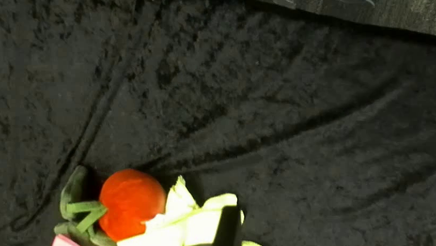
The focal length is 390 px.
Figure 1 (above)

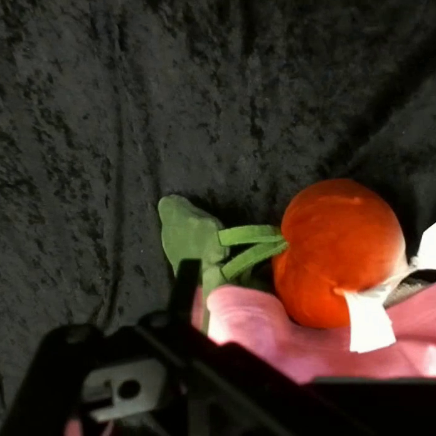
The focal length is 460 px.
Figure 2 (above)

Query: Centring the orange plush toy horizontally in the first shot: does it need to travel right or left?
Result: Right
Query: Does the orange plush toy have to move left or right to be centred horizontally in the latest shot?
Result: Left
